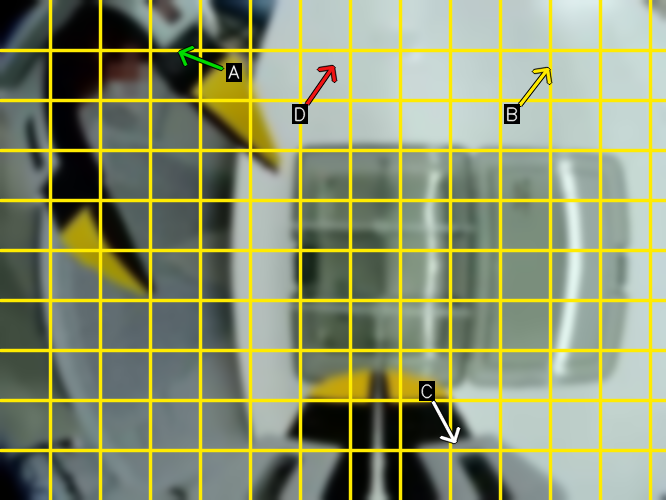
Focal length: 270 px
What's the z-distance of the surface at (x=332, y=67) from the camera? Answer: 0.223 m
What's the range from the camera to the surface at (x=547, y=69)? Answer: 0.174 m
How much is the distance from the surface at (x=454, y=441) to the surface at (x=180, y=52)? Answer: 0.152 m
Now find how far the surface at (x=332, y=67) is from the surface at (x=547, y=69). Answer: 0.236 m
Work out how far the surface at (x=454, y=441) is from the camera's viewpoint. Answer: 0.051 m
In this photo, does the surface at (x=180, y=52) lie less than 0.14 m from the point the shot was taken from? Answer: yes
